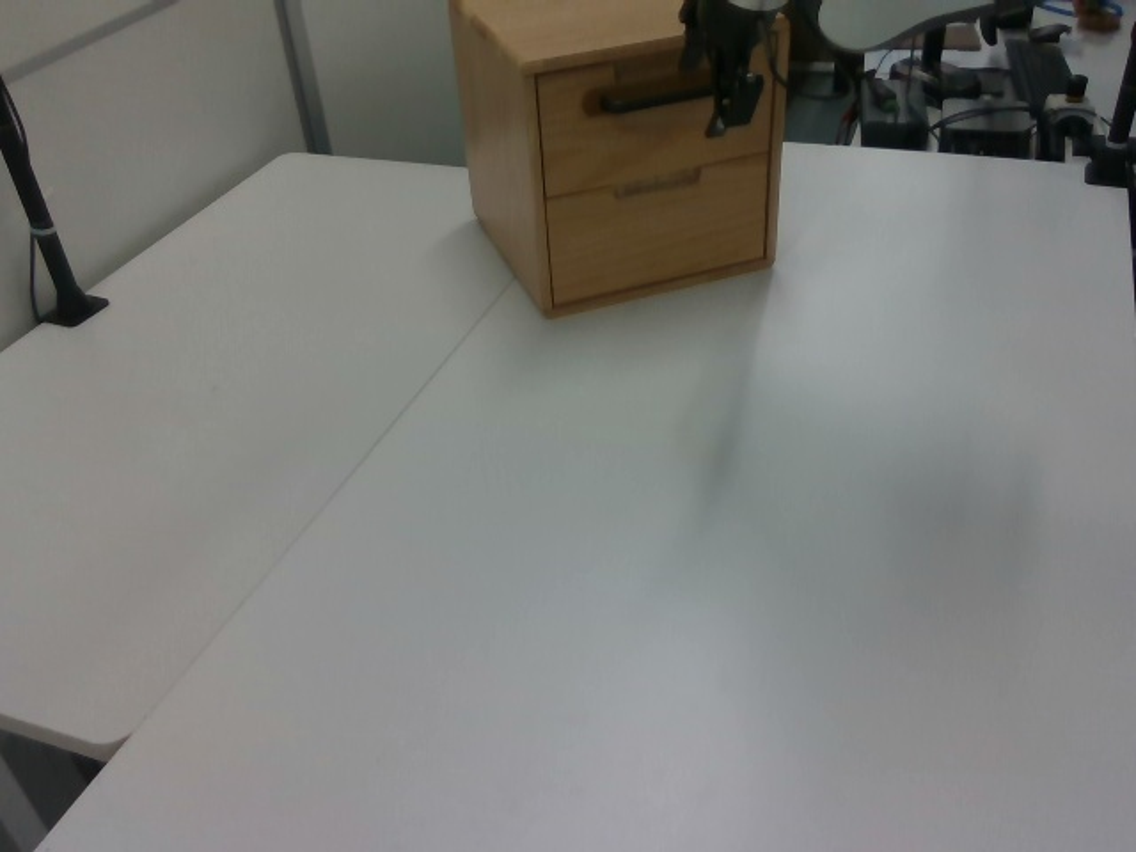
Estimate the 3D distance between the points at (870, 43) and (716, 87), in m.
0.23
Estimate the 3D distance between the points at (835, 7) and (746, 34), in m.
0.18
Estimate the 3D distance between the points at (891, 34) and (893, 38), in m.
0.006
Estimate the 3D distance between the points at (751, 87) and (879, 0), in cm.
21.8
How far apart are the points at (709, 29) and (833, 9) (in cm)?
19.8
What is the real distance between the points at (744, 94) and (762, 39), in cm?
5.4
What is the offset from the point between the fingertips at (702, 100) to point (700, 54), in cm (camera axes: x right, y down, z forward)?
-0.2, -5.0, -0.2
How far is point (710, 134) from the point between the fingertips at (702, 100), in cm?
5.0
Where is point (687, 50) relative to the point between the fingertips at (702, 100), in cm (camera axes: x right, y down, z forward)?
-1.7, -4.9, -1.4
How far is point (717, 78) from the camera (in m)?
1.10
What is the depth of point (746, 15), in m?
1.02
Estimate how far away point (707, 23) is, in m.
1.05
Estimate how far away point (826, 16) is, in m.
0.89
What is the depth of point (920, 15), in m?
0.87
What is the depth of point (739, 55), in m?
1.07
